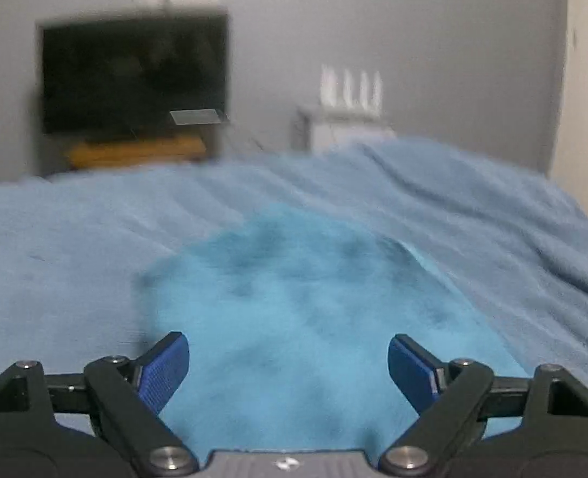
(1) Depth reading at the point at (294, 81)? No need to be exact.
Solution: 170 centimetres.
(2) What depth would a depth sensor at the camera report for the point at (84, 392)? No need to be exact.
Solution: 9 centimetres.
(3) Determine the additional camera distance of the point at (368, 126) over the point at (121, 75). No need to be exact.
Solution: 37 centimetres.
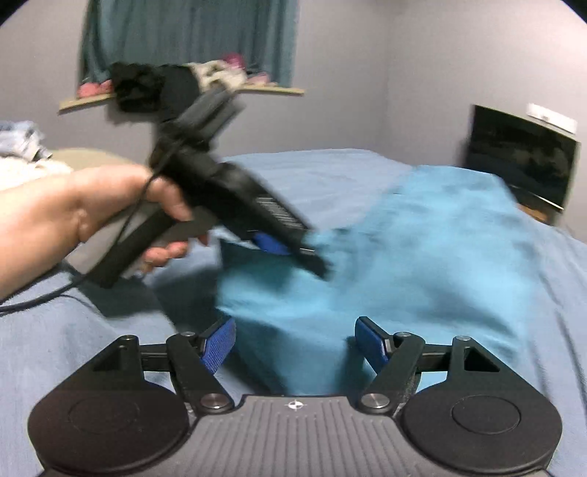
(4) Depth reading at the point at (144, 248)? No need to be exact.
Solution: 19 centimetres.
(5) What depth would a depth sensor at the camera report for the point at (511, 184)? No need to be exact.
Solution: 133 centimetres.
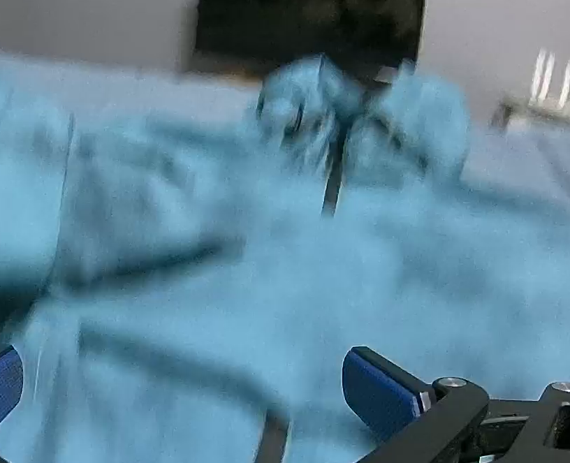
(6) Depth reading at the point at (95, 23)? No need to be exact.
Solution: 194 centimetres.
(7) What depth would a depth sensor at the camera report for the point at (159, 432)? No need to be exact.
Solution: 23 centimetres.
